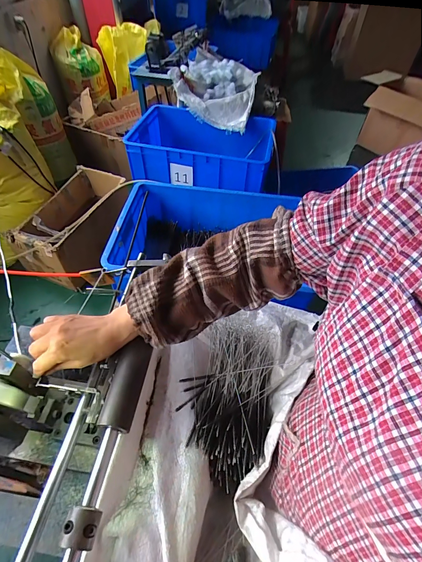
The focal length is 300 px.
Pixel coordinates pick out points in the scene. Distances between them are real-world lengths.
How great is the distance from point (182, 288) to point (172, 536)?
32.9 cm

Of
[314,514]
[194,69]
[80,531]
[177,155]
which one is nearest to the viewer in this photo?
[80,531]

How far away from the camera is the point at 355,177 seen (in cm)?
30.6

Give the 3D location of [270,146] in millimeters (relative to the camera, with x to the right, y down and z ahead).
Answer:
(261, -591, 1297)

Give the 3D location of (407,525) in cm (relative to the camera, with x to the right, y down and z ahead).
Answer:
(13.7, 17.1, 20.7)

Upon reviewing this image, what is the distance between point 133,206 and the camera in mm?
949

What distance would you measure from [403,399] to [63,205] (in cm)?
166.7

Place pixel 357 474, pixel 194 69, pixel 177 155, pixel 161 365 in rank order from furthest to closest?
pixel 194 69
pixel 177 155
pixel 161 365
pixel 357 474

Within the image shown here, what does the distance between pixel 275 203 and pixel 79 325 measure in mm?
837

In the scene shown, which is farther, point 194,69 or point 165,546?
point 194,69

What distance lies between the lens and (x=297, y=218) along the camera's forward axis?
360 mm

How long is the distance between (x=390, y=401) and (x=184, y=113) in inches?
57.90

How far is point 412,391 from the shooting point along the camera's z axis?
0.229m

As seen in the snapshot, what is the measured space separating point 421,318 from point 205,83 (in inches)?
60.28

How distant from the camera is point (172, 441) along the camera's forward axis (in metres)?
0.462

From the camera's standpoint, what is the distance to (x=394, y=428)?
0.745 feet

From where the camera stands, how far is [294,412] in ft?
1.460

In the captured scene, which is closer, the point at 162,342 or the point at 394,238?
the point at 394,238

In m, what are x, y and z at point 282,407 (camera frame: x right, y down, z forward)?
(0.117, 0.208, 0.486)

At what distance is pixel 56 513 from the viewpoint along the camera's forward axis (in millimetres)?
410

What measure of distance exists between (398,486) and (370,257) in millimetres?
187

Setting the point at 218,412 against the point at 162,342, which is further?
the point at 218,412

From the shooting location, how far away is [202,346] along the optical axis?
0.576 m
